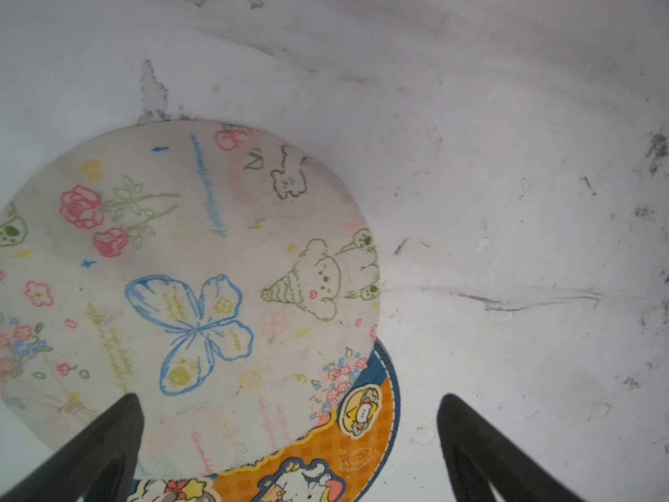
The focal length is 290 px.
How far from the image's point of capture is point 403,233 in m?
0.159

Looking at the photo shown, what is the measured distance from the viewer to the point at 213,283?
5.11 inches

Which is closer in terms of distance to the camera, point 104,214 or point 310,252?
point 104,214

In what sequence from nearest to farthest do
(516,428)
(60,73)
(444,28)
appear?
(60,73)
(444,28)
(516,428)

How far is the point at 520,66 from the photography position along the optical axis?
0.502 ft

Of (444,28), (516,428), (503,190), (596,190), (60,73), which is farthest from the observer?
(516,428)

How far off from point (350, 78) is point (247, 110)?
46 millimetres

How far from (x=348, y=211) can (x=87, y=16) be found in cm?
12.2

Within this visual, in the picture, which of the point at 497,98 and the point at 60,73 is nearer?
the point at 60,73

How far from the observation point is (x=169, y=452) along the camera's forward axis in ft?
0.476

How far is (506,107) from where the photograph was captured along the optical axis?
0.157 m

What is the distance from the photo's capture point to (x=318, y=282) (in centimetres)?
14.8

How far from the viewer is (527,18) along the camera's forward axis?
0.481 feet

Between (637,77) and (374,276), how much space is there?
6.85 inches

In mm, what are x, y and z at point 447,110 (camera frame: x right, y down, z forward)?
(52, -63, 147)

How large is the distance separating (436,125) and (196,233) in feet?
0.398

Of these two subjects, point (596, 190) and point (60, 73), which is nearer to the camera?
point (60, 73)

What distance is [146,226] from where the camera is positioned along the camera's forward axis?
0.114m

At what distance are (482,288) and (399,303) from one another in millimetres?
55

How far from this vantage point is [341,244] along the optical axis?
147 mm

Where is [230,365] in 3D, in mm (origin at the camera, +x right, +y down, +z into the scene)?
(-53, 54, 143)

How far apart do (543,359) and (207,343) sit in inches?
8.94

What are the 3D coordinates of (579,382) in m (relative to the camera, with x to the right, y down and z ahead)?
(0.182, 0.092, 0.250)
